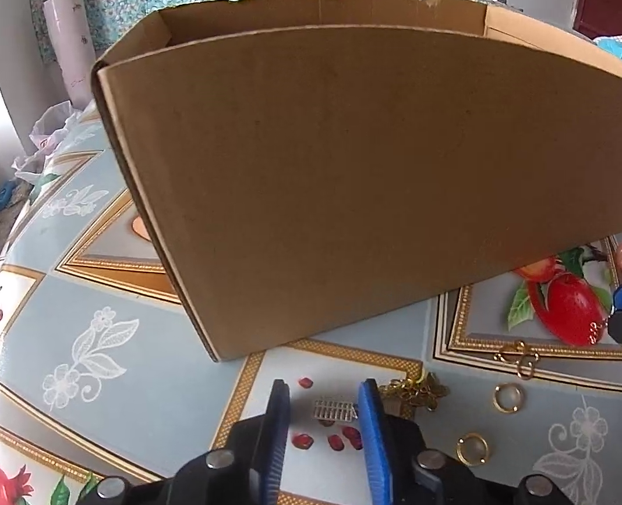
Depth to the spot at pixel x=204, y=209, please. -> 81 mm
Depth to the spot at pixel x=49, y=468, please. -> 95 mm
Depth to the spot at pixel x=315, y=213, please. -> 92 mm
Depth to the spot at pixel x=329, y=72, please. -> 66 mm
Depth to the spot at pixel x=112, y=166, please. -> 251 mm
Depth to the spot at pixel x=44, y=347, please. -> 136 mm
